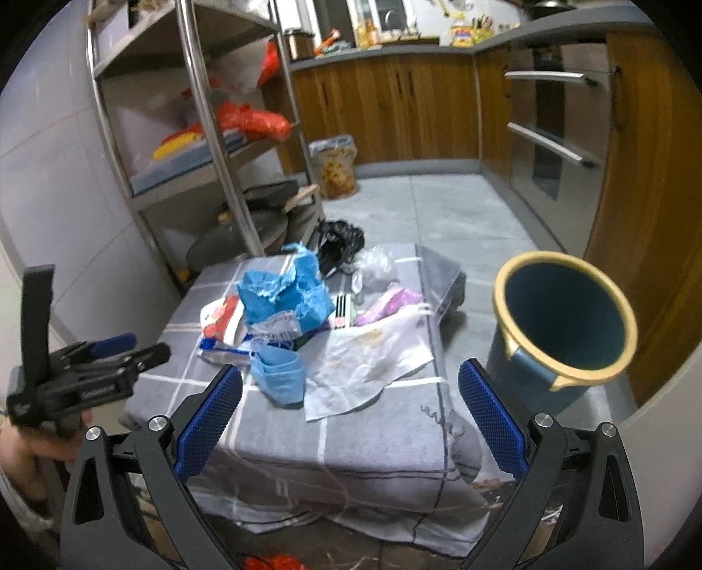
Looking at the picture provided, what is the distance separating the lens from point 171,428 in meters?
0.064

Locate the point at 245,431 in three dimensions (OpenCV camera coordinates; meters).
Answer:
(-0.132, 0.177, 0.285)

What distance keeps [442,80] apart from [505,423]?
159.6 cm

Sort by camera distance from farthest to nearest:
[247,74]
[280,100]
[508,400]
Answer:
[280,100], [247,74], [508,400]

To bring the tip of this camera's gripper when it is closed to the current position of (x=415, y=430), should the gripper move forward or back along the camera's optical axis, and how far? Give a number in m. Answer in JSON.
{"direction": "forward", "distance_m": 0.130}

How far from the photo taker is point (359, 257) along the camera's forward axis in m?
0.433

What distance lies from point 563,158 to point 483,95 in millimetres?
824

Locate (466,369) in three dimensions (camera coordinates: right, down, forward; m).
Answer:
(0.048, 0.034, 0.103)

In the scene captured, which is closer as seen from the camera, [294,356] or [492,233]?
[294,356]

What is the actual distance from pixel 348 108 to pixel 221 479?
1.659 metres

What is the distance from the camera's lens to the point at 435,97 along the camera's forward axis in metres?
1.141

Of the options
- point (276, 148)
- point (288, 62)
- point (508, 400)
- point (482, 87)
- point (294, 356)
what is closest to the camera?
point (508, 400)

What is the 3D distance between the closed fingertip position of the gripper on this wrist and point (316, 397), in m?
0.200

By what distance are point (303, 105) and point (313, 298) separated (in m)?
1.442

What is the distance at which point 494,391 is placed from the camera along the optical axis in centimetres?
8.2

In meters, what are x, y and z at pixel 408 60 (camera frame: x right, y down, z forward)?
(0.300, -1.210, 1.020)

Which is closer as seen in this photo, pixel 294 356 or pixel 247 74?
pixel 294 356

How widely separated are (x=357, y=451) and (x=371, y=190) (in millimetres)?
1358

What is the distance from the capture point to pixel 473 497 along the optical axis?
0.812 ft

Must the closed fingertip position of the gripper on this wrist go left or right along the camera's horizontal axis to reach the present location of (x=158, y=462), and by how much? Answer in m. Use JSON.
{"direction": "left", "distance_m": 0.054}

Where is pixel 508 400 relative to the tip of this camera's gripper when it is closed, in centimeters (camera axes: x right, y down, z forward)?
(5.3, 0.2, -5.3)

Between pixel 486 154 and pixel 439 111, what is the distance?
35.6cm

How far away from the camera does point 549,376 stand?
241mm

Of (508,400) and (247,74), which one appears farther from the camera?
(247,74)

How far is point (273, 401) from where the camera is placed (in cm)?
31.7

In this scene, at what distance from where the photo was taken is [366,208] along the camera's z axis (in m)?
1.243

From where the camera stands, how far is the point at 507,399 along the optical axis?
3.01 inches
